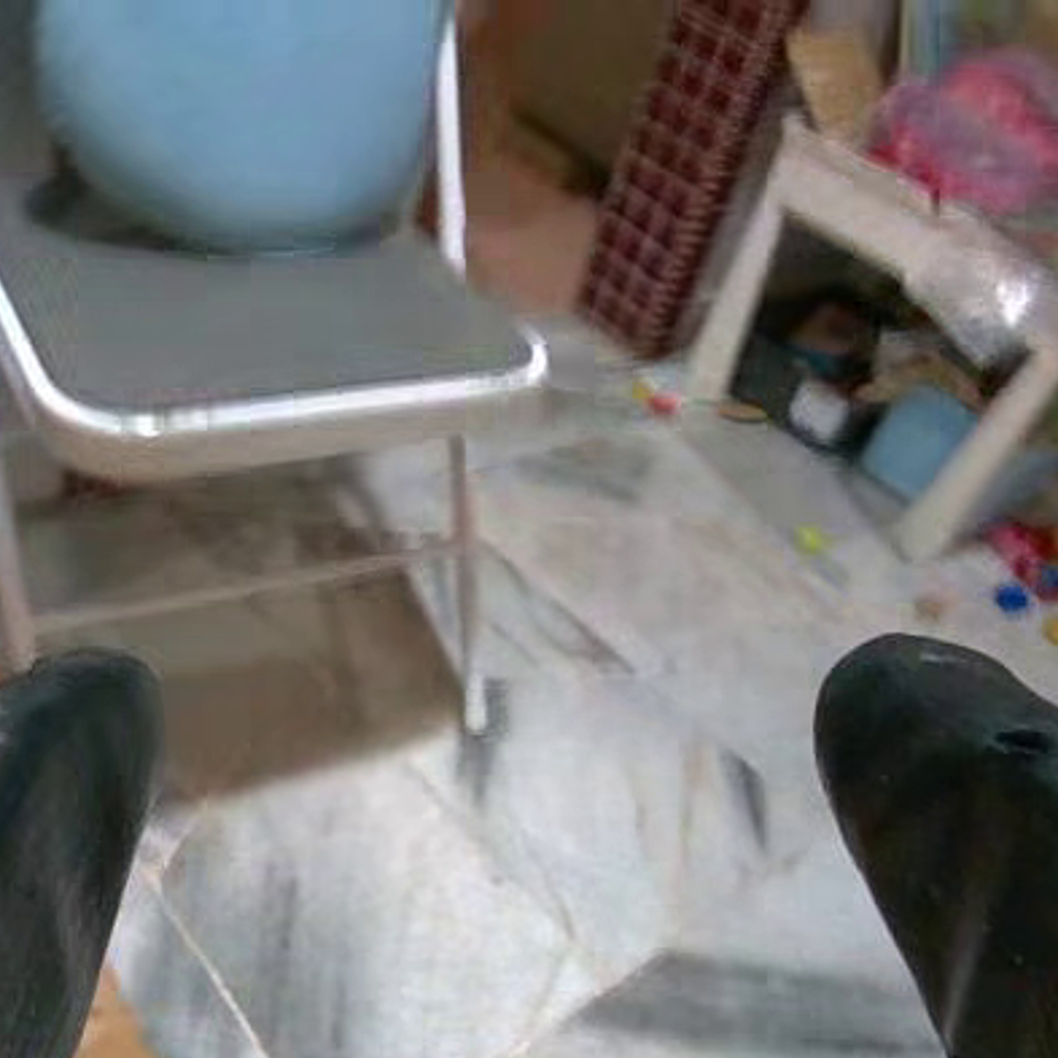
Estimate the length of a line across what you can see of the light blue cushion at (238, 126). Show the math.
Actual span ≈ 29.8 cm
Endpoints: (49, 126), (429, 126)
Span in the image = 429 − 49 = 380 px
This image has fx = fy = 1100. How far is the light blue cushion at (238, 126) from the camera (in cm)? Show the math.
Distance from the camera = focal length × actual span ÷ span in the image = 1100 × 29.8 ÷ 380 = 86.3 cm
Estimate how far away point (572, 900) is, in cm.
97.7
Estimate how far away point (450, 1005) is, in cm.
88.6
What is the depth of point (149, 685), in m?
0.100
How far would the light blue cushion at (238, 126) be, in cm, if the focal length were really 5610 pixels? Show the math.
Distance from the camera = focal length × actual span ÷ span in the image = 5610 × 29.8 ÷ 380 = 439.9 cm
